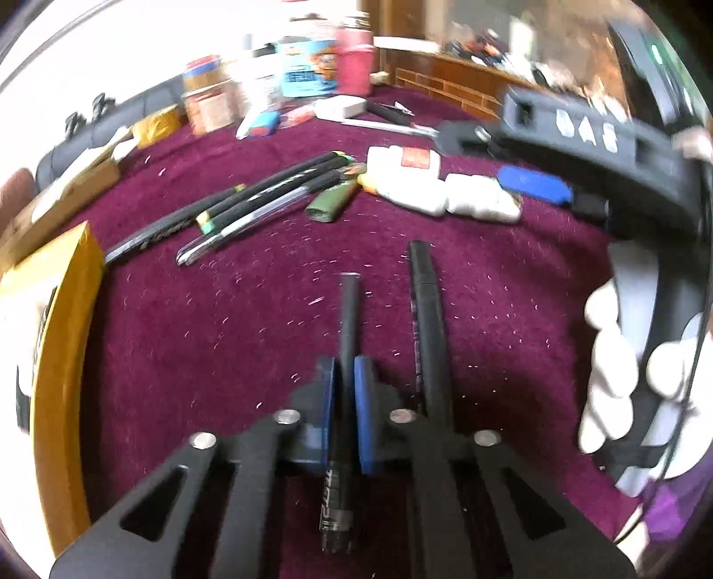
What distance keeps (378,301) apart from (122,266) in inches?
8.20

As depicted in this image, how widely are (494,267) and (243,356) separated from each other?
0.534 feet

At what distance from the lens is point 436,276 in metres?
0.160

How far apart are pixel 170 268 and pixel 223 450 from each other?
0.500 feet

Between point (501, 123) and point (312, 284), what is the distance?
0.126 metres

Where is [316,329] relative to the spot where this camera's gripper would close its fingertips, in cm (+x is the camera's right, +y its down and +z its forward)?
(-1.3, -1.6, 1.0)

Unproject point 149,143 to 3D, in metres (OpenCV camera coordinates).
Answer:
(-0.373, -0.289, 0.374)

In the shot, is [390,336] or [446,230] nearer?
[390,336]

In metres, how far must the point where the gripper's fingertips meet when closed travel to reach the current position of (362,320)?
0.026

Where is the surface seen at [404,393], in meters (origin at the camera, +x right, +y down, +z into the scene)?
(0.028, 0.046, 0.119)

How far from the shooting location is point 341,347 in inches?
5.15

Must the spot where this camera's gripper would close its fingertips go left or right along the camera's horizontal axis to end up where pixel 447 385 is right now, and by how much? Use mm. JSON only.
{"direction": "right", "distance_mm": 47}

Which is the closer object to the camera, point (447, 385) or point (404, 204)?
point (447, 385)

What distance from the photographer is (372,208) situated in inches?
7.91

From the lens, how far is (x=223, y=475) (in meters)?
0.061

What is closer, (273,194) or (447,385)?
(447,385)

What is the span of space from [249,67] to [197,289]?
0.387 m

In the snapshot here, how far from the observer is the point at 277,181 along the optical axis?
0.678 feet

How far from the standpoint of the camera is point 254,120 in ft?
1.044

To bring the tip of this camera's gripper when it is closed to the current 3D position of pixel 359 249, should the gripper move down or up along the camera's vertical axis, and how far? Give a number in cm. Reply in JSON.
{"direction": "up", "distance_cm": 6.3}

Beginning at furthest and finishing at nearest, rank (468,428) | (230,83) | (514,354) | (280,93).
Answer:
(280,93)
(230,83)
(514,354)
(468,428)

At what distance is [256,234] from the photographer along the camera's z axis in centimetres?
18.7

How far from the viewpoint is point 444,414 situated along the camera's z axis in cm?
10.4

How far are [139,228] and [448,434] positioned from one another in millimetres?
284

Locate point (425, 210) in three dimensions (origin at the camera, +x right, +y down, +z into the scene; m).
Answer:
(0.060, -0.060, 0.188)

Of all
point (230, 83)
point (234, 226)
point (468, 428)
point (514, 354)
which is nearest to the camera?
point (468, 428)

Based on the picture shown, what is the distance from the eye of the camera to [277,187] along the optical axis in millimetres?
199
